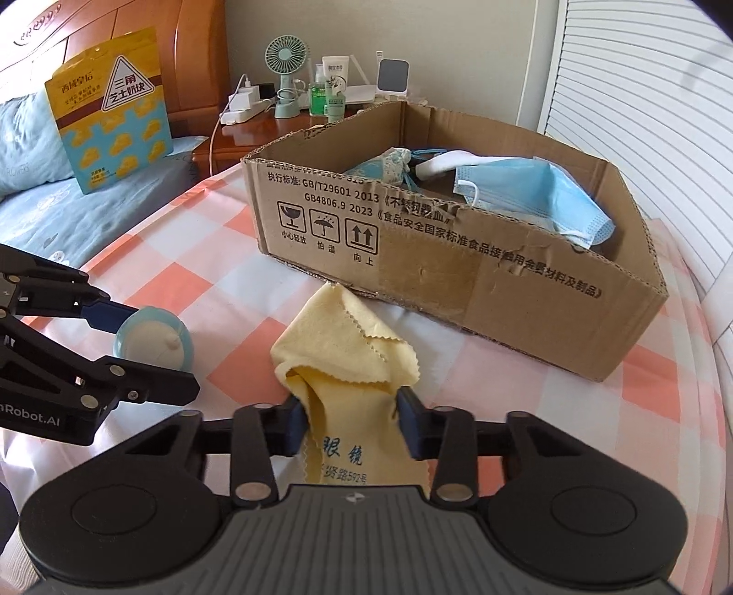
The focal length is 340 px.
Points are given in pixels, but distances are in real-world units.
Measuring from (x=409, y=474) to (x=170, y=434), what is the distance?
8.7 centimetres

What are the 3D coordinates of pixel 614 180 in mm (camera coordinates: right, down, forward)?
(249, -129, 238)

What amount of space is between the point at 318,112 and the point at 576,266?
736mm

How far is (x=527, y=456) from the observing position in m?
0.065

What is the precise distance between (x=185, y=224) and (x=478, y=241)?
25.8cm

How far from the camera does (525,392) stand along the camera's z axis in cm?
17.0

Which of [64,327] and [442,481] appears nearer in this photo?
[442,481]

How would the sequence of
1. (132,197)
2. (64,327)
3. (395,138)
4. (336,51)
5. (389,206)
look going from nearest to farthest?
(389,206), (64,327), (395,138), (132,197), (336,51)

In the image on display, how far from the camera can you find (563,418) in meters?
0.156

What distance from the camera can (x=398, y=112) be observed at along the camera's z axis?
1.115 feet

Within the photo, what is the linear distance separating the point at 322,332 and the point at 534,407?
0.411 feet

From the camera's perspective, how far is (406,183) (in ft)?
0.868

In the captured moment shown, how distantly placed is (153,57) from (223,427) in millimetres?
763

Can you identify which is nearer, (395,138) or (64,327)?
(64,327)

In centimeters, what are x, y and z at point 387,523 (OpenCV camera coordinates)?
(0.5, 3.4, 4.9)

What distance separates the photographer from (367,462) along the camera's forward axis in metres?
0.118

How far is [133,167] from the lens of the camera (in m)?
0.569

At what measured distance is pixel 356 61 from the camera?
725 mm

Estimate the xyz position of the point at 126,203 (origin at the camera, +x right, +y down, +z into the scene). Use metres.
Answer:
(-0.423, -0.206, 0.503)

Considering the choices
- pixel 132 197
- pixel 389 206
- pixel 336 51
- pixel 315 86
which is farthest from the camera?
pixel 336 51

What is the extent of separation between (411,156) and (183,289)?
0.707ft

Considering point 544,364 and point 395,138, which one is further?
point 395,138

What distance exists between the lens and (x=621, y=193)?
8.28 inches
